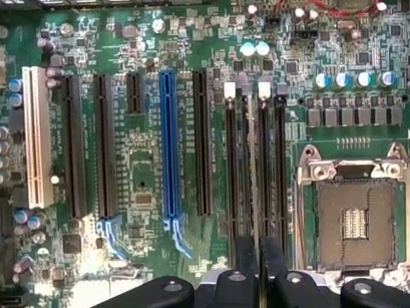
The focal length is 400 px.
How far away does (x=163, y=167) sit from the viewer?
252 millimetres

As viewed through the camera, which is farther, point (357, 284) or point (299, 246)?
point (299, 246)

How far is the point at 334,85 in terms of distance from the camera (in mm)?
246

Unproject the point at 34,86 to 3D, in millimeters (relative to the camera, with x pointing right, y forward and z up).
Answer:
(-103, 243, 41)

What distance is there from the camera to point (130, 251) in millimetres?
263

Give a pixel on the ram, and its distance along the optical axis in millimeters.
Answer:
(255, 174), 252 millimeters

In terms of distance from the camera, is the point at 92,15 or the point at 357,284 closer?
the point at 357,284

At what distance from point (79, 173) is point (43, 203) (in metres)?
0.03

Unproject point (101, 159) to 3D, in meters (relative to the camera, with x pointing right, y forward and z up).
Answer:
(-0.064, 0.251, -0.004)

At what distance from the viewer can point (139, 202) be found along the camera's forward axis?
260 mm

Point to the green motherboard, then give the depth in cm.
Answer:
(148,174), 25.9 cm

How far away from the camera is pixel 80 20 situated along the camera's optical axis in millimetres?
254

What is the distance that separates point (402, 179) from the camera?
9.77 inches

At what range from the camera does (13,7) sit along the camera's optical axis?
24.9 cm

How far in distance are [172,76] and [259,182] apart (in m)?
0.09

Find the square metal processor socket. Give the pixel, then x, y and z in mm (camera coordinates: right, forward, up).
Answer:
(358, 219), at (99, 252, -42)

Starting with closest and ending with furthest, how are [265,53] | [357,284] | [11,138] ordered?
[357,284]
[265,53]
[11,138]

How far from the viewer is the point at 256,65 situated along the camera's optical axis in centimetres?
24.9

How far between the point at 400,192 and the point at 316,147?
0.205 feet

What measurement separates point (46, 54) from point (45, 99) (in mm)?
29
